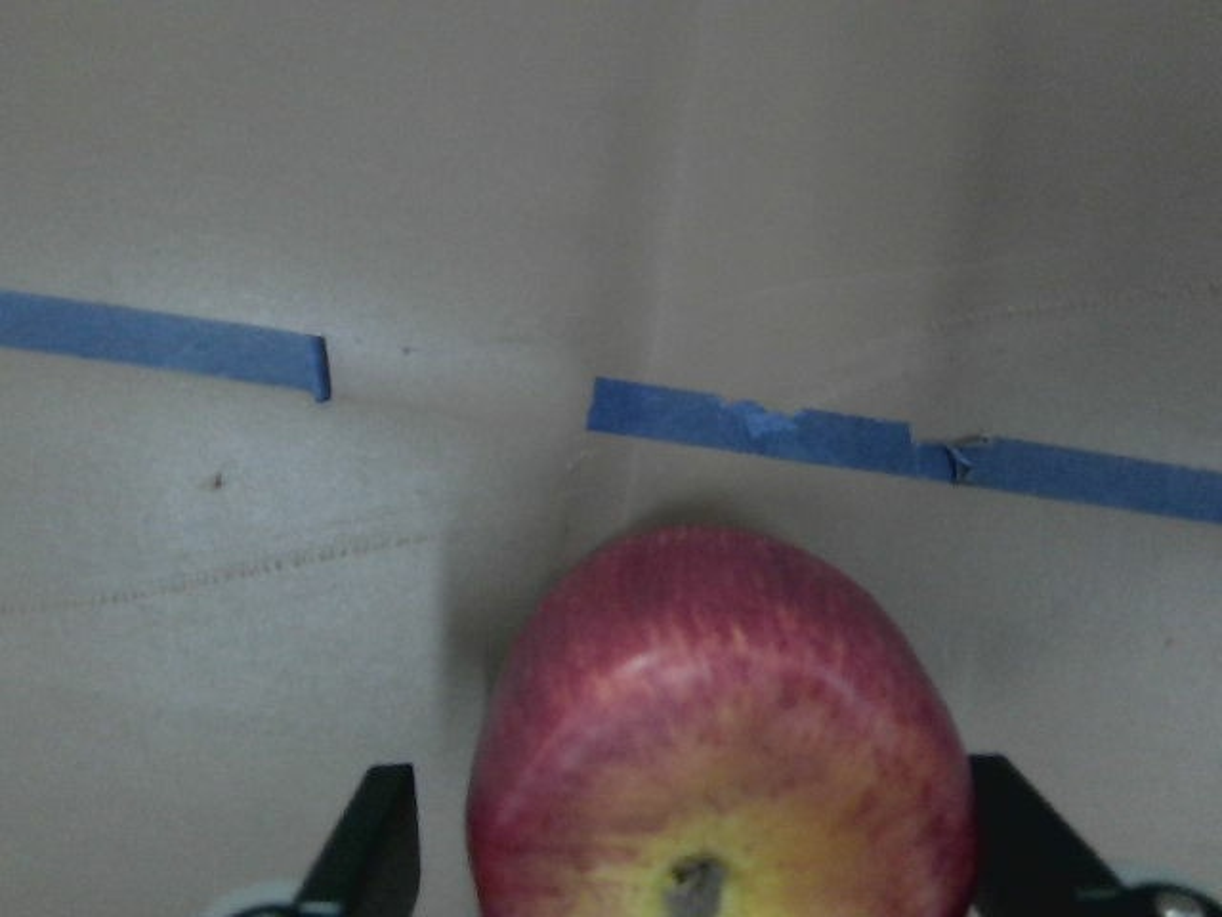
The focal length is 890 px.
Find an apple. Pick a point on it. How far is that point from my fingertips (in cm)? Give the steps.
Where the fingertips would meet: at (681, 780), depth ≈ 16.0 cm
Apple: at (718, 740), depth ≈ 10.8 cm
Forward = object depth − fingertip depth = 10.8 − 16.0 = -5.2 cm
Right of the fingertips ≈ 0.1 cm
Down from the fingertips ≈ -2.4 cm
Distance = √(forward² + right² + down²) = √((-5.2)² + 0.1² + (-2.4)²) = 5.7 cm
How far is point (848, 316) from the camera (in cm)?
15.9
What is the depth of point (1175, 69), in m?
0.154
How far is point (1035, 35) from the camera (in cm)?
15.2
